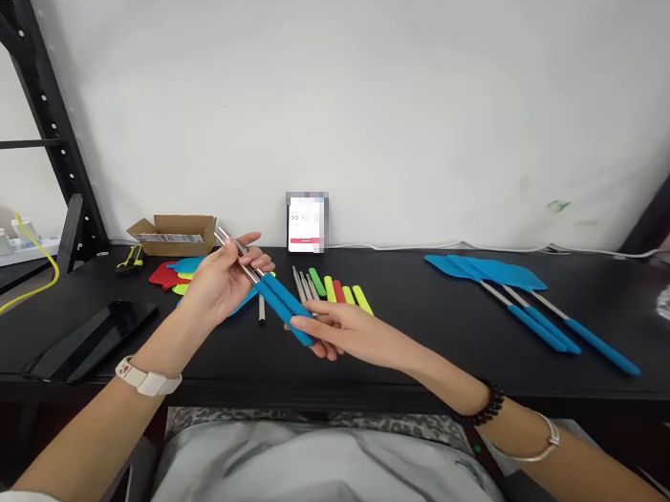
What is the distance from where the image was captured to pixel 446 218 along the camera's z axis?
0.669 meters

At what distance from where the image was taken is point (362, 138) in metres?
0.568

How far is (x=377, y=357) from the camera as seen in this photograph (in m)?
0.280

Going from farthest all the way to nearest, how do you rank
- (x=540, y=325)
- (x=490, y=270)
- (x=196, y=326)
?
(x=490, y=270)
(x=540, y=325)
(x=196, y=326)

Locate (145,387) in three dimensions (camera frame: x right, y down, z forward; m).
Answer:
(-0.149, 0.142, 0.232)

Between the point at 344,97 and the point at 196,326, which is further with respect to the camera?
the point at 344,97

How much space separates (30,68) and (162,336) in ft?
1.993

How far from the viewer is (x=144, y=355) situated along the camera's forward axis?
0.249m

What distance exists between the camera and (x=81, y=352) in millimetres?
583

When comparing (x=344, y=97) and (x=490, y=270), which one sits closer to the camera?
(x=344, y=97)

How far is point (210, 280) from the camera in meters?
0.271

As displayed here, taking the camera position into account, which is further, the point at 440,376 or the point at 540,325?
the point at 540,325

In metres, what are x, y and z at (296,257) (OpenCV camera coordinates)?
(-0.083, 0.017, 0.635)

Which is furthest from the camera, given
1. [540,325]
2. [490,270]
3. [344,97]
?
[490,270]

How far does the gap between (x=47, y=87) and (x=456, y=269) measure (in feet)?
2.705

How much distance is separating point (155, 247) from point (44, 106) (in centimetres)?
38.3

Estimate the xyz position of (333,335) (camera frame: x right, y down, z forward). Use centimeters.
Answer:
(-0.4, 9.8, 28.6)

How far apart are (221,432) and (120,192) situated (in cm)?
58.5

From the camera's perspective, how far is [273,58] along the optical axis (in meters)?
0.473

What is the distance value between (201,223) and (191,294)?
411mm

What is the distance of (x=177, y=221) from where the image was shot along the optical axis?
61.4cm

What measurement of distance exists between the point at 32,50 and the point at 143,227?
0.426 metres

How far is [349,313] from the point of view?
0.297 metres
